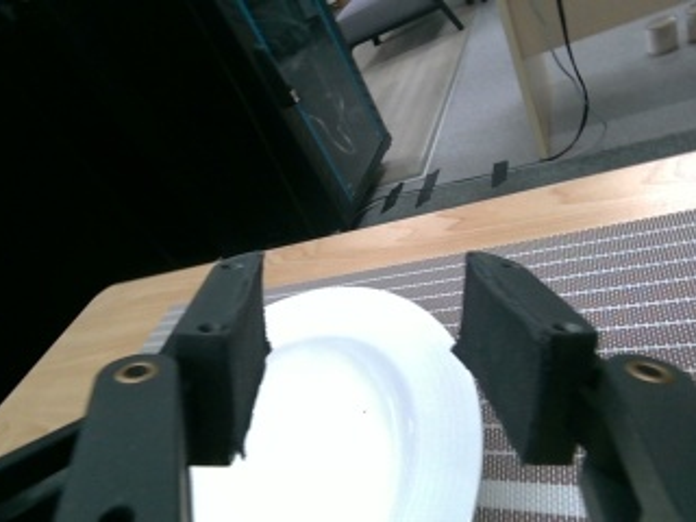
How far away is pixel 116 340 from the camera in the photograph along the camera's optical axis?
0.455 metres

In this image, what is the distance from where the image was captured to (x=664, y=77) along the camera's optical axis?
5.211ft

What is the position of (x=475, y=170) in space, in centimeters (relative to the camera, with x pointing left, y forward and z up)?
(-44.4, 168.3, 31.7)

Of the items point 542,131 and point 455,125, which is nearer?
point 542,131

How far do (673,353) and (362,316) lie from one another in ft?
0.464

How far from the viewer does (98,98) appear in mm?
1273

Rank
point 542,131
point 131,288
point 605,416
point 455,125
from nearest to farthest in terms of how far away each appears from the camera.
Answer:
point 605,416, point 131,288, point 542,131, point 455,125

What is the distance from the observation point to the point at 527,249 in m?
0.293

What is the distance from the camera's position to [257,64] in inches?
50.75

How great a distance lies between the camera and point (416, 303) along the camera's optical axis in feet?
0.988

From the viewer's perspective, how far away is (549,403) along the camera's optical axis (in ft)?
0.258

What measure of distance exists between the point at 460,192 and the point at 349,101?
0.598 m

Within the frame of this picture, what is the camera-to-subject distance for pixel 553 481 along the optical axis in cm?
18.8

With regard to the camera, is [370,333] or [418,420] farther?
[370,333]

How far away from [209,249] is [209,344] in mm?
1549

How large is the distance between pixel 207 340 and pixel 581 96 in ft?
6.452

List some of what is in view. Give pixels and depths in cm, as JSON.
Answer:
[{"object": "plate", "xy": [359, 377], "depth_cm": 25.0}]

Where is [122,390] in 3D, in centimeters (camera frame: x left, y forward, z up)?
(3.1, 6.3, -1.8)
